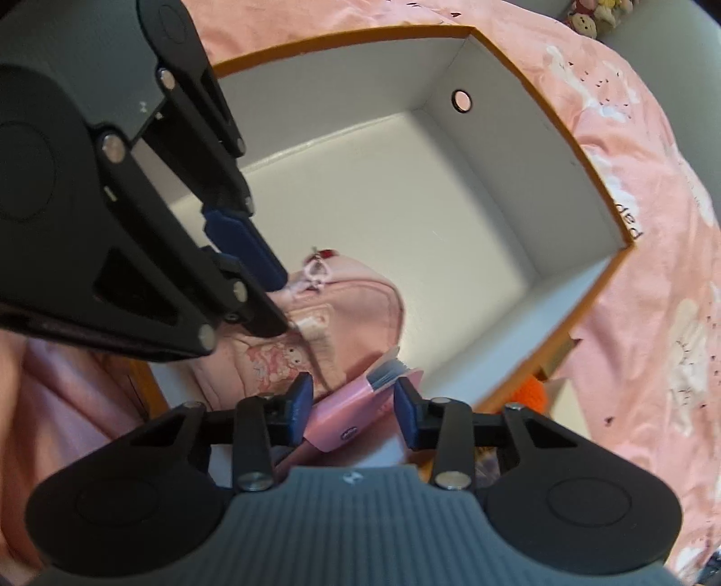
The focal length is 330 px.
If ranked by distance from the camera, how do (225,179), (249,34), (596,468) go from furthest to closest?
(249,34)
(225,179)
(596,468)

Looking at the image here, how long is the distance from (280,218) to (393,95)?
0.486ft

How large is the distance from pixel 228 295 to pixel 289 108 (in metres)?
0.174

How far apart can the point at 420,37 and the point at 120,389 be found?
0.319 meters

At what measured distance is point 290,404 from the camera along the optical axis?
10.2 cm

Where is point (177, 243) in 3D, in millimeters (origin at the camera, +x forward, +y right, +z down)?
(74, -44, -15)

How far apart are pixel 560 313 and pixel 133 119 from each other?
8.72 inches

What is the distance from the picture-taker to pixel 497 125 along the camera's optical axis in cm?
23.7

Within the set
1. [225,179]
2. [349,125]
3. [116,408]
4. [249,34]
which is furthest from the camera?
[349,125]

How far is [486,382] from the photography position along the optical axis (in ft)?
0.534

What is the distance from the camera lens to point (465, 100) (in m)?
0.249

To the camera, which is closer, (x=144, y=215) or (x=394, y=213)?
(x=144, y=215)

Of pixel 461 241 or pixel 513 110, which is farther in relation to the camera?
pixel 461 241

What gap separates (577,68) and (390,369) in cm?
75.9

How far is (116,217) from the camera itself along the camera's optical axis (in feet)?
0.199

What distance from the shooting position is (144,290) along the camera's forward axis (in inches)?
2.56

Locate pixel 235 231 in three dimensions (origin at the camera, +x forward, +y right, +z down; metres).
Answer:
(0.121, -0.045, -0.028)

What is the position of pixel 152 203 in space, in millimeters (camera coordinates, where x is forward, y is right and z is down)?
(66, -47, -24)

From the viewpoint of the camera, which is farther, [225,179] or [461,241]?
[461,241]

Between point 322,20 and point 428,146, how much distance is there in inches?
6.21

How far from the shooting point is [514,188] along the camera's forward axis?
0.854ft

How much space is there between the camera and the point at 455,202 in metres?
0.281

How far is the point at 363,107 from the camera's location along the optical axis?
0.829 ft
